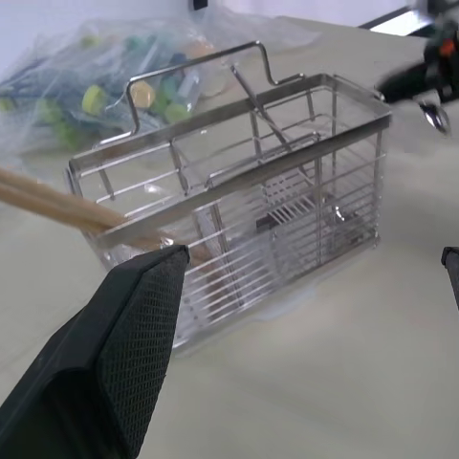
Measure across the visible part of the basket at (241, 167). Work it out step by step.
Real size ~ 19.5 cm
Edges: (94, 249), (375, 94)
Apparent size = sqrt((375 - 94)**2 + (249 - 94)**2) = 321 px
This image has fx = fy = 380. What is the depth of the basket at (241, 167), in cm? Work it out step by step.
Depth = focal length * real size / apparent size = 380 * 19.5 / 321 = 23.1 cm
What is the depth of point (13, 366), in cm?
29.1
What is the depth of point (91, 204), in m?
0.178
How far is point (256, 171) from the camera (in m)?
0.212
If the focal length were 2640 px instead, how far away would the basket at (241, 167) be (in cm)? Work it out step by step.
Depth = focal length * real size / apparent size = 2640 * 19.5 / 321 = 160.4 cm
